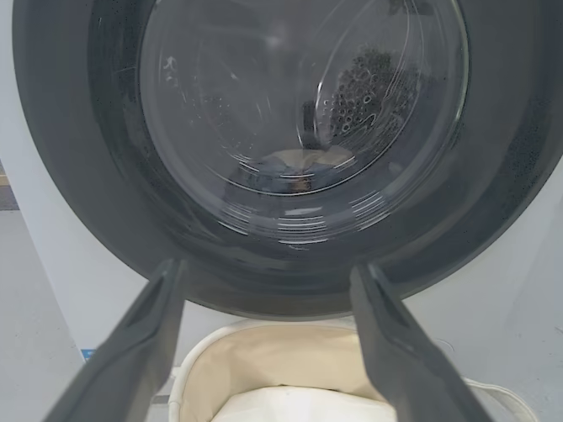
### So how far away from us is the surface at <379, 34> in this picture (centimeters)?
36.2 cm

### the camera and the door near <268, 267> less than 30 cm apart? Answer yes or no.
no

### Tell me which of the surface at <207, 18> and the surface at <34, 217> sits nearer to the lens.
the surface at <207, 18>

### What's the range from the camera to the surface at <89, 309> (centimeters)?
50.2 cm

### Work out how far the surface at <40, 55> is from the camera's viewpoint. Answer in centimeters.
31.7 cm

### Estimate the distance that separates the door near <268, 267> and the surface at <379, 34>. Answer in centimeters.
25.1 cm

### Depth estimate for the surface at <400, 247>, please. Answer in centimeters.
43.9 cm

